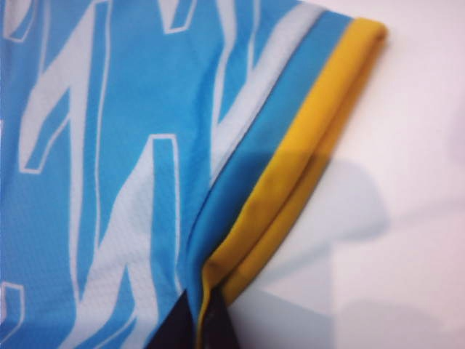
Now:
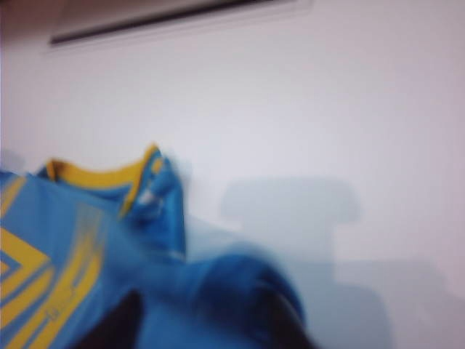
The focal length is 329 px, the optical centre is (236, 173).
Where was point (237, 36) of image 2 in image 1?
out of view
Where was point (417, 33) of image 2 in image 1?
out of view
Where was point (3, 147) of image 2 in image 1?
out of view
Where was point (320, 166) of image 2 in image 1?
out of view
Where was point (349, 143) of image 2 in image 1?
out of view
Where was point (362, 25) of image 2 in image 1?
out of view
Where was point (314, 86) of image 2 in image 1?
out of view
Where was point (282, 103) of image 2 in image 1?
out of view
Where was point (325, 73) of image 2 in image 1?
out of view
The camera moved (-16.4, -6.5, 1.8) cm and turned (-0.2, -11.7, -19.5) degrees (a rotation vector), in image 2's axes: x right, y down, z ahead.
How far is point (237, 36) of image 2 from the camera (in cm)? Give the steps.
Match in image 1: out of view, so can't triangulate
Depth ≈ 28.8 cm
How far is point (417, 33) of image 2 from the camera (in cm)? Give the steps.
Match in image 1: out of view, so can't triangulate
Depth ≈ 20.9 cm
